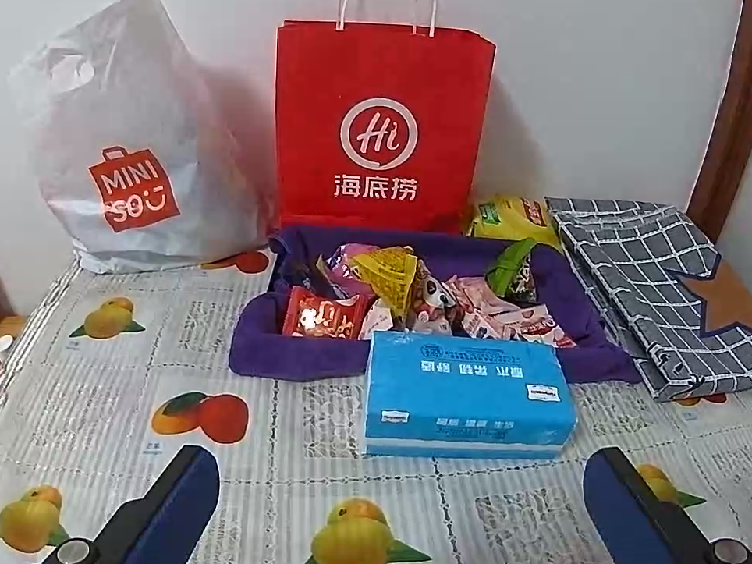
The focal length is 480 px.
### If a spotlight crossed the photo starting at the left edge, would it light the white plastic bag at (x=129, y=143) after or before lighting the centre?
before

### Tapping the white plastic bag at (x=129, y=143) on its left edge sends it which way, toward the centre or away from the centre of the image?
toward the centre

